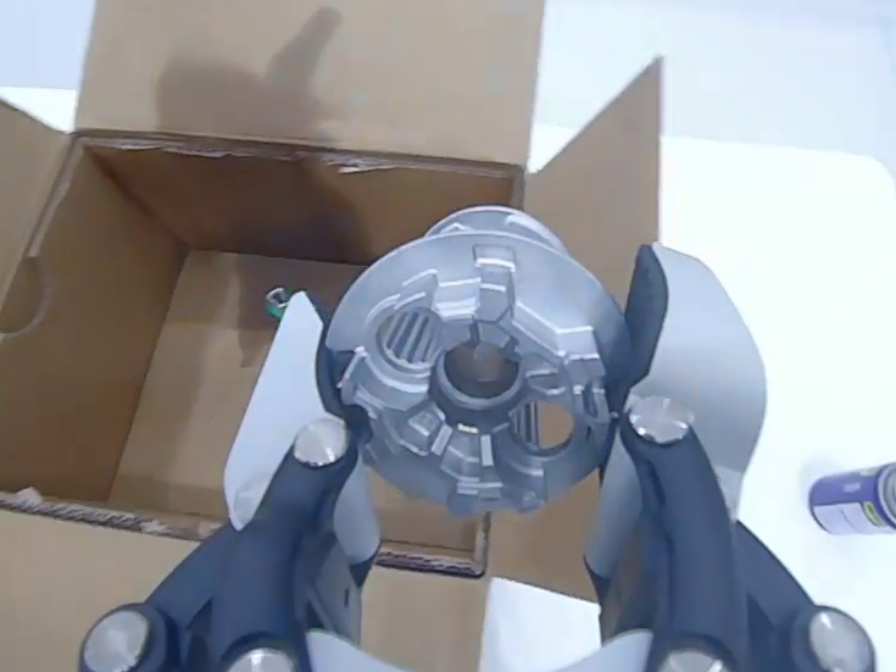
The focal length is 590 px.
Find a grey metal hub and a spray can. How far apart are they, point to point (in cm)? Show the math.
Grey metal hub: pixel (476, 386), depth ≈ 11.1 cm
Spray can: pixel (868, 495), depth ≈ 38.5 cm
Gap in the image plane ≈ 27.4 cm
Depth gap = 38.5 - 11.1 = 27.4 cm
Total distance = sqrt(gap in the image plane^2 + depth gap^2) = sqrt(27.4^2 + 27.4^2) = 38.7 cm
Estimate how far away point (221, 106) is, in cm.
36.9
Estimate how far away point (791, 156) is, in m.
0.55
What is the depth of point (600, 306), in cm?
10.8
